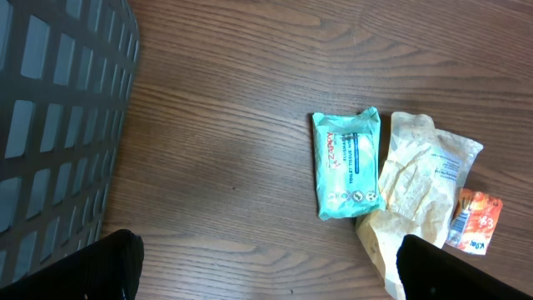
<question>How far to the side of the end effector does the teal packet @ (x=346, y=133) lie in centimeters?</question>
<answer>Right: 8.9 centimeters.</answer>
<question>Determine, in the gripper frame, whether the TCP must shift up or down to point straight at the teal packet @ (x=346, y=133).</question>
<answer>Down.</answer>
